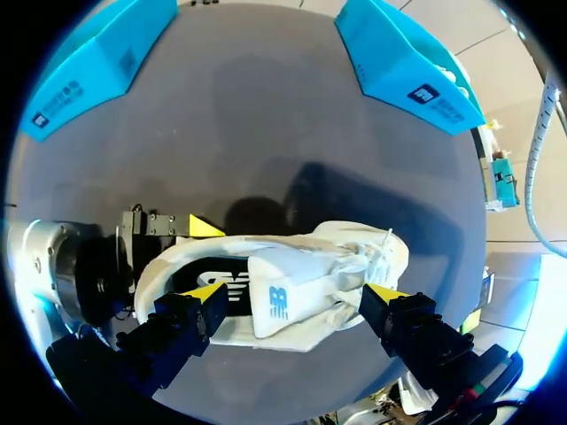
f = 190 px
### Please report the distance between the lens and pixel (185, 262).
Looks like 11.0 cm.

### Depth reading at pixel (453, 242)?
About 34.0 cm from the camera.

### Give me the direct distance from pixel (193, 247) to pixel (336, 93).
The distance is about 29.5 cm.

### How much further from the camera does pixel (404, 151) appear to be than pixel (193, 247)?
Estimated 17.7 cm.

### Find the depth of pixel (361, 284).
That's 15.0 cm.

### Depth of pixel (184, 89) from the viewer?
Somewhere near 18.2 cm.

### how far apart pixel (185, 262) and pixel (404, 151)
36.3 cm or so.

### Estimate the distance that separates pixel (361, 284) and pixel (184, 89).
Estimated: 32.3 cm.

